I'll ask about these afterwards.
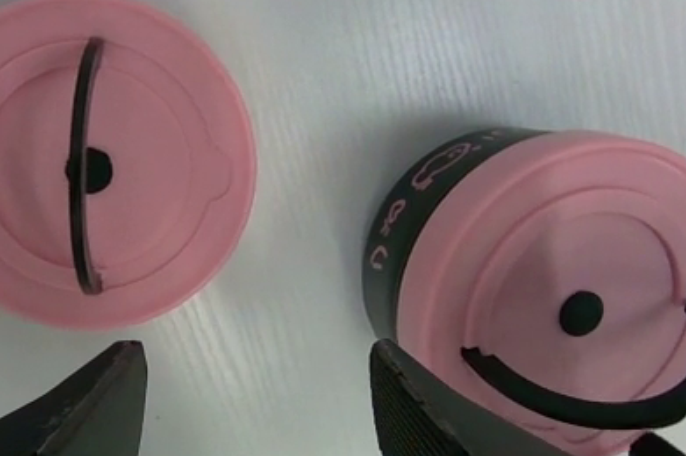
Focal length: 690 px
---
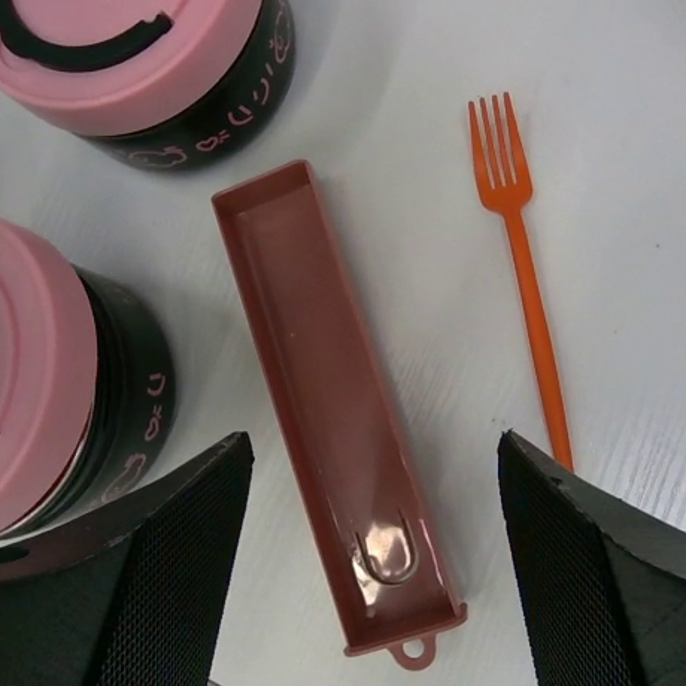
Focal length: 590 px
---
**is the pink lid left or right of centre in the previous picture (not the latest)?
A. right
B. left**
B

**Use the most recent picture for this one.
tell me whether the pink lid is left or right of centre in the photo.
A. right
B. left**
B

